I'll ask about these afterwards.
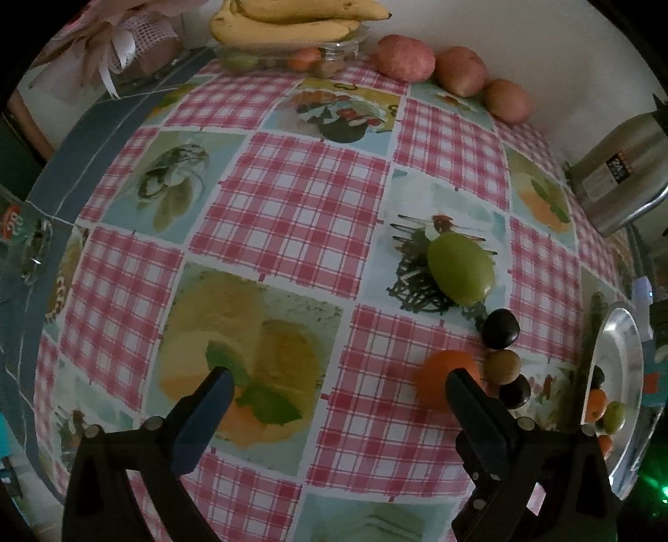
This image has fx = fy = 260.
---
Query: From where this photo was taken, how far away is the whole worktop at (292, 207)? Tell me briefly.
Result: 17.1cm.
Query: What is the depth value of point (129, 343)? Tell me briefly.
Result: I'd say 13.5cm.
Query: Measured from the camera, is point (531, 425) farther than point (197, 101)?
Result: Nope
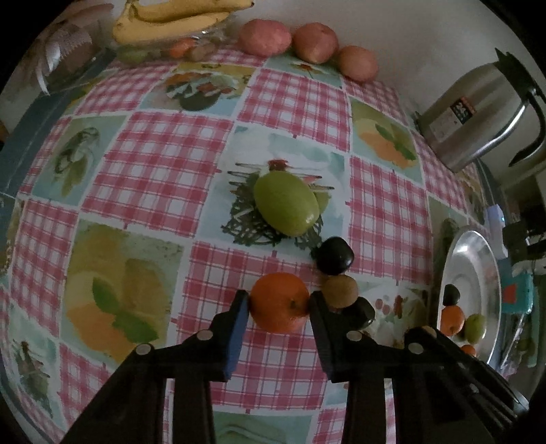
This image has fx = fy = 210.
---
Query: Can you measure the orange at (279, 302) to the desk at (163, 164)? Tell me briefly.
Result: Approximately 14.7cm.
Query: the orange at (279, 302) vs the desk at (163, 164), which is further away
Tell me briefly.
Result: Looks like the desk.
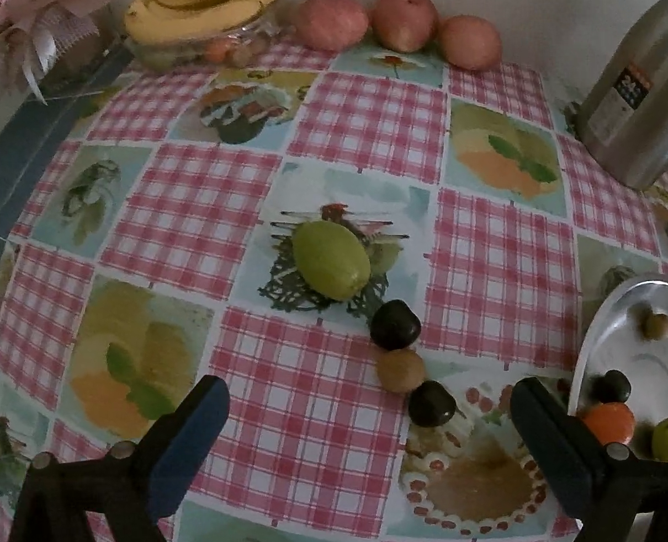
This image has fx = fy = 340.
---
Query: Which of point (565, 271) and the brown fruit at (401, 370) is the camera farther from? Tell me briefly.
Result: Looks like point (565, 271).
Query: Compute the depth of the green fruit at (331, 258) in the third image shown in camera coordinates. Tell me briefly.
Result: Depth: 18.5cm.
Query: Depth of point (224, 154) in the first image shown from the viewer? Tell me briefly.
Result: 17.8cm from the camera.
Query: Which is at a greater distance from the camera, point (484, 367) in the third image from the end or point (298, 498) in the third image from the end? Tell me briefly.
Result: Point (484, 367) in the third image from the end is the farther one.
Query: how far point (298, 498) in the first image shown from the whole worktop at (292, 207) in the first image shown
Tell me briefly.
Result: About 19.7cm apart.
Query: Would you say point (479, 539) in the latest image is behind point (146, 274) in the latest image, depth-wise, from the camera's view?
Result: Nope
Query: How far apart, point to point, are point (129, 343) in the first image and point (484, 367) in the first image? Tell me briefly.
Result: roughly 25.5cm
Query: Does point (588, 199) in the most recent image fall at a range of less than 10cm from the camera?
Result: Nope
